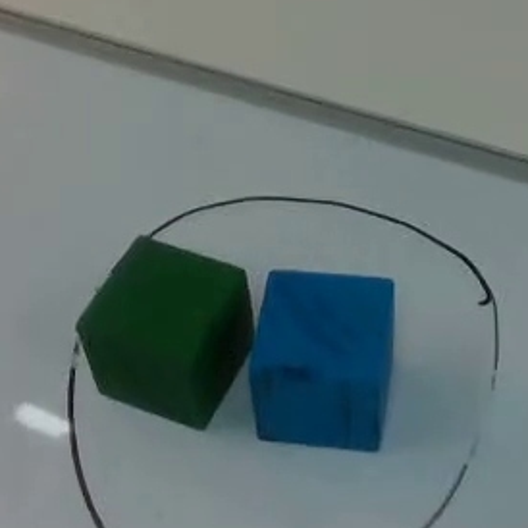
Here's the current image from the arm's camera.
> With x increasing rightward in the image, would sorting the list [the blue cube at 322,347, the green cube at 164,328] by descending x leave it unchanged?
Yes
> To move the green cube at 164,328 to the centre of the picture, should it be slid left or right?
Right
